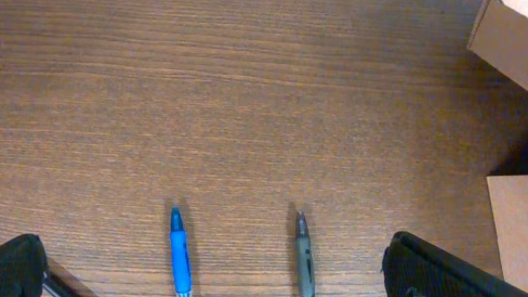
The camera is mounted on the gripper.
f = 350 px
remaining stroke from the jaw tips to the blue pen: 4.6 inches.
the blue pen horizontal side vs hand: Left.
